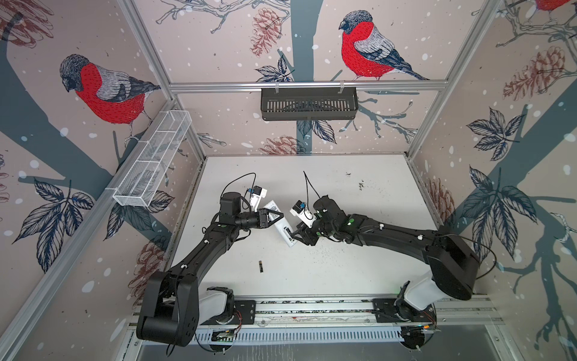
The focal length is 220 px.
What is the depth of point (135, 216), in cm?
78.7
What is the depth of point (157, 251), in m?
0.900
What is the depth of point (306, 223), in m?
0.730
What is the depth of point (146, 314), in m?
0.415
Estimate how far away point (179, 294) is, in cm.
41.8
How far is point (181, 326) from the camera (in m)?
0.409
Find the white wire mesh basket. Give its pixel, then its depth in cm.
(142, 183), 73.2 cm
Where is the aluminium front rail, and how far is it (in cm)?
(300, 312), 76.1 cm
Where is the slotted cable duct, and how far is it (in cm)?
(241, 336), 71.1 cm
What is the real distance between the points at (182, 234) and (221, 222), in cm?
38.5
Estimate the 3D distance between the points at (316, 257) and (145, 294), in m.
0.595
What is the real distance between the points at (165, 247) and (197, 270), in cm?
60.4
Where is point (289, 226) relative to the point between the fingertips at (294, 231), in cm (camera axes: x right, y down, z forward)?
-1.7, -2.0, -0.7
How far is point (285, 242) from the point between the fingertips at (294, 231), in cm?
5.2
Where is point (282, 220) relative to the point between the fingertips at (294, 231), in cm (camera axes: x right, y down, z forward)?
-4.4, -4.5, -1.6
